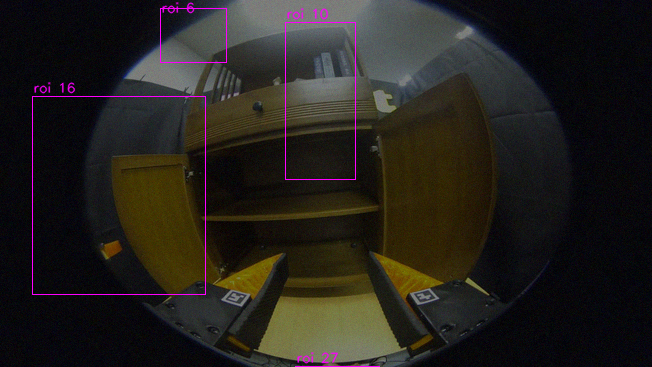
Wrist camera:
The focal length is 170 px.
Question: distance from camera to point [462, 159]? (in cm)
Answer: Somewhere near 11.8 centimeters.

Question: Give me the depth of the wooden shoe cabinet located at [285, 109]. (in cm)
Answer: It's about 32.4 centimeters away.

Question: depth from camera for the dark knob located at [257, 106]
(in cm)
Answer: 30.8 centimeters or so.

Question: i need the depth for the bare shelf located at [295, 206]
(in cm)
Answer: Looks like 48.7 centimeters.

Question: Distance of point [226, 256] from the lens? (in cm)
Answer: That's 48.7 centimeters.

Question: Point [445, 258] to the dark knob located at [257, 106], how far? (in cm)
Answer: I'd say 46.8 centimeters.

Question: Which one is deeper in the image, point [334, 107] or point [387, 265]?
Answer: Point [334, 107] sits farther back.

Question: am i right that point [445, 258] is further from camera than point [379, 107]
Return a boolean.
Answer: false

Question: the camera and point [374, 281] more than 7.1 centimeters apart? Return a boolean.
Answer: true

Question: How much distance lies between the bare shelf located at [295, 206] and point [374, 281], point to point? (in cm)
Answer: 39.7 centimeters

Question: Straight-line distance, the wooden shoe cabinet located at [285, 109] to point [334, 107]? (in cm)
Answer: About 11.1 centimeters.

